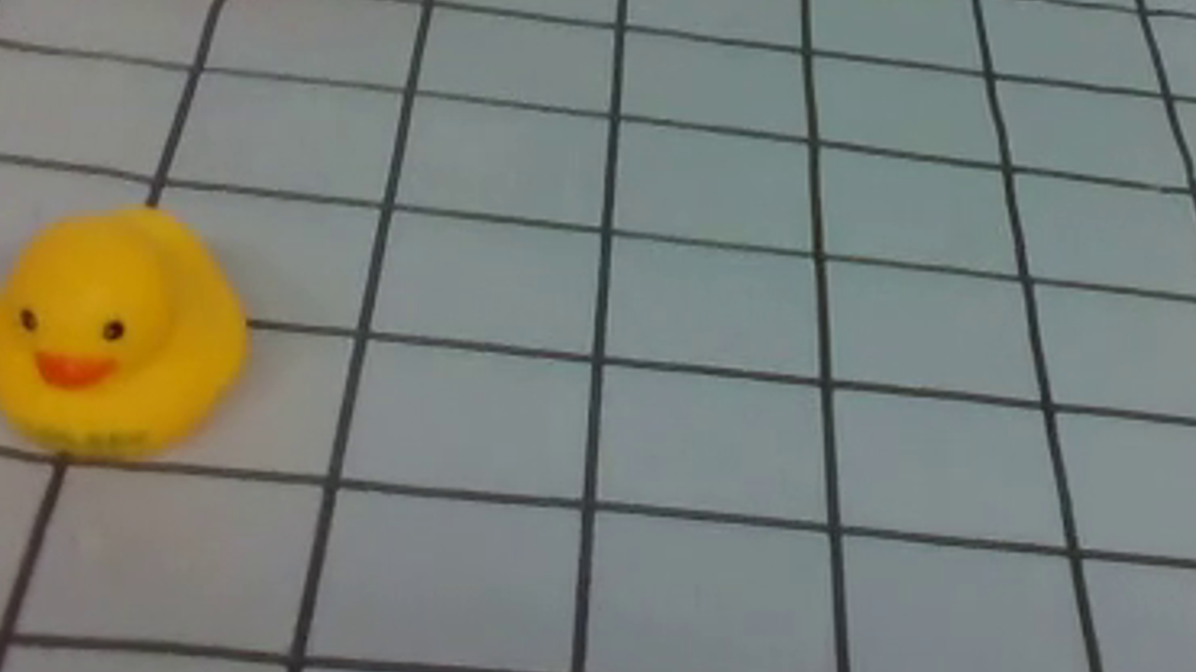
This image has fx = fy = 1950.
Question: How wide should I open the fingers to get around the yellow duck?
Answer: About 1.8 inches.

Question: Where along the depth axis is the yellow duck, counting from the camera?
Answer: About 13.8 inches.

